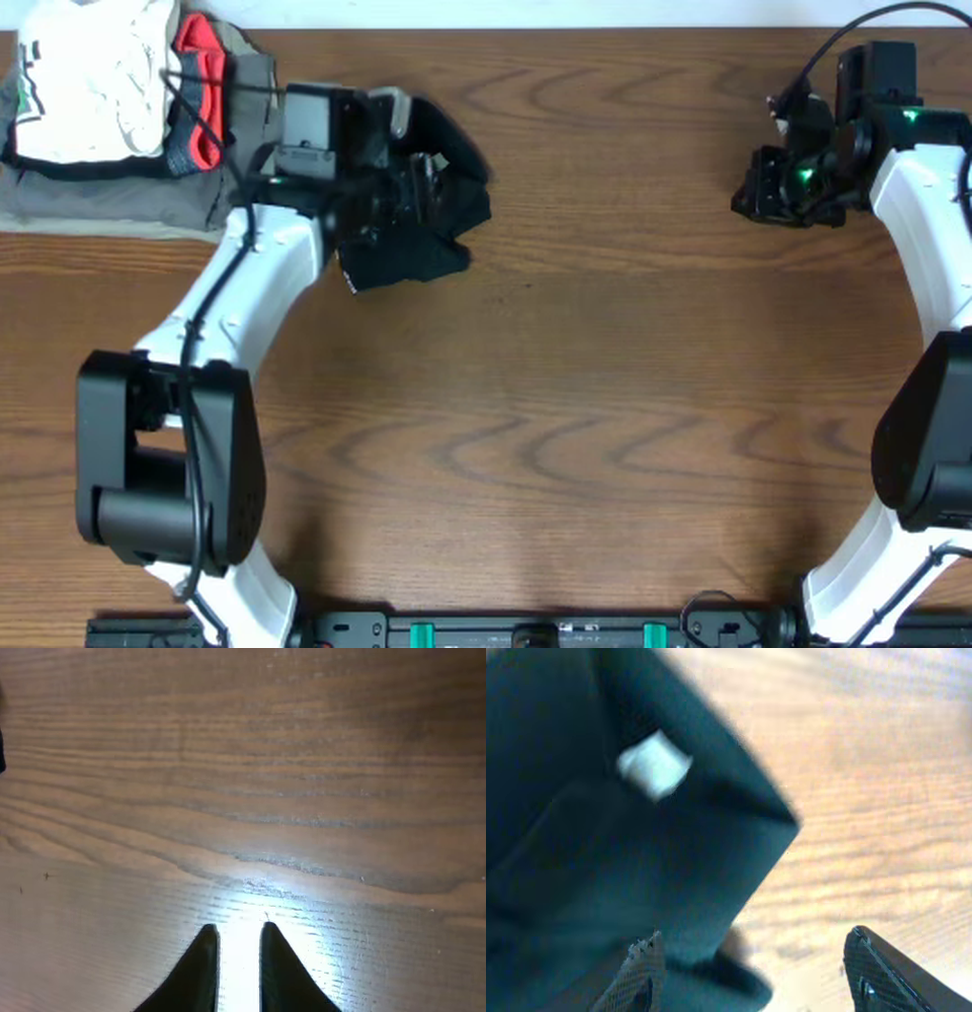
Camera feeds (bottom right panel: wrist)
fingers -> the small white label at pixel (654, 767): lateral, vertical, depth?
Left 6.0cm; up 1.3cm; forward 12.5cm
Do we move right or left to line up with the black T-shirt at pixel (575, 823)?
Left
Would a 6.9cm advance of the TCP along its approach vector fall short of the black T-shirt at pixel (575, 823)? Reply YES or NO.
YES
